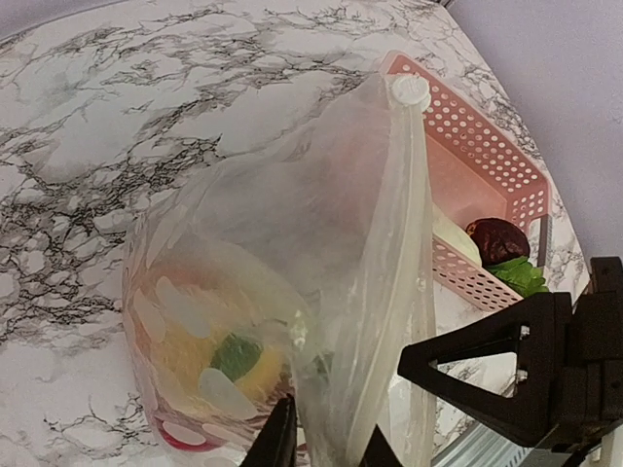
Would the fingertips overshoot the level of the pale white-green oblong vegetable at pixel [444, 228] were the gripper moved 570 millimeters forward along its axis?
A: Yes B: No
A

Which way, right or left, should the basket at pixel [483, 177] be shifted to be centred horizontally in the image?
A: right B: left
B

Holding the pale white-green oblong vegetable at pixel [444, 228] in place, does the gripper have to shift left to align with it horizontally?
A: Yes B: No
B

